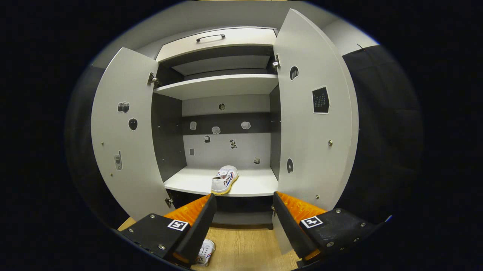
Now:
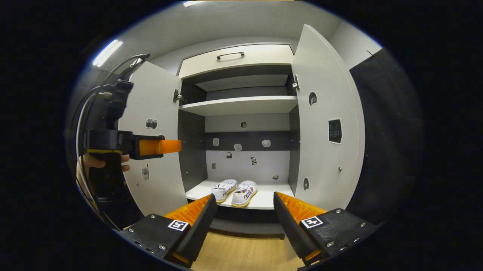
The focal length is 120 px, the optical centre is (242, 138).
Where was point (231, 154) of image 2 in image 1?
[209, 138]
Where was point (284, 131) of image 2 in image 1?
[264, 112]
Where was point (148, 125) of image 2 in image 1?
[119, 109]
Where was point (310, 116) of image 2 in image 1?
[292, 91]
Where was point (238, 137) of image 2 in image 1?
[216, 120]
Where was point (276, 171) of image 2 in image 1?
[257, 155]
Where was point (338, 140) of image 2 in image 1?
[325, 110]
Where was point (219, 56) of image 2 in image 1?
[198, 39]
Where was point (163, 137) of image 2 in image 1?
[135, 121]
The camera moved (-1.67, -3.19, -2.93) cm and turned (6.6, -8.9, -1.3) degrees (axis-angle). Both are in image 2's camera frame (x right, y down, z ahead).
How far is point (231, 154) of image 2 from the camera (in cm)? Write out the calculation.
Match in image 1: (209, 138)
Lens distortion: small
With the camera's turn undone = (209, 138) rotated by (-6.6, 8.9, 1.3) degrees = (228, 151)
Parallax in x = 228 - 231 = -3 px, too small to triangulate
Depth by eye ~ 72.8 cm
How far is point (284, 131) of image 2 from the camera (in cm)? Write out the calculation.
Match in image 1: (264, 112)
Lens distortion: small
With the camera's turn undone = (264, 112) rotated by (-6.6, 8.9, 1.3) degrees = (284, 126)
Parallax in y = 126 - 131 = -5 px, too small to triangulate
Depth by eye ~ 66.3 cm
